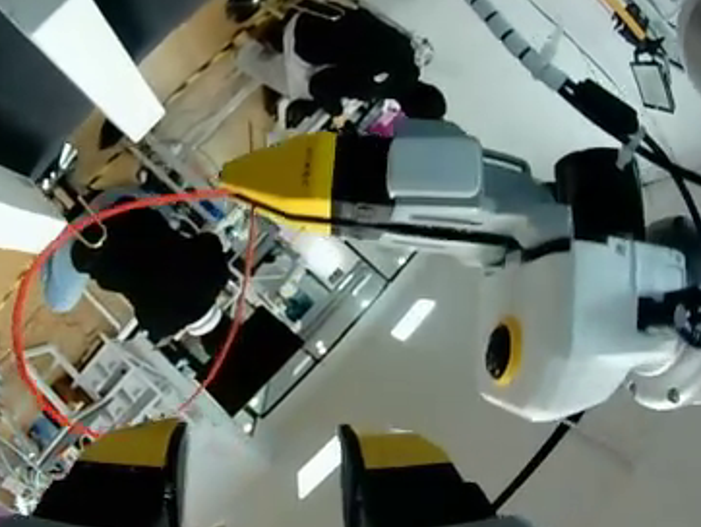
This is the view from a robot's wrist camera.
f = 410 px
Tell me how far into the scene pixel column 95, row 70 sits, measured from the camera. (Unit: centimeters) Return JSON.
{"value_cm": 31.3}

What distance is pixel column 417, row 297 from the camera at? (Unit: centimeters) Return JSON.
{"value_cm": 558.7}

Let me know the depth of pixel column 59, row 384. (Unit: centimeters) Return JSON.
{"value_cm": 363.9}

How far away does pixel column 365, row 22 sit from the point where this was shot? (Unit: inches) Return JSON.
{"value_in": 64.3}

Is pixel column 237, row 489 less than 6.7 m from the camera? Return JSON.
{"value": true}

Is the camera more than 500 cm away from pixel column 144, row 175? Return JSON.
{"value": false}

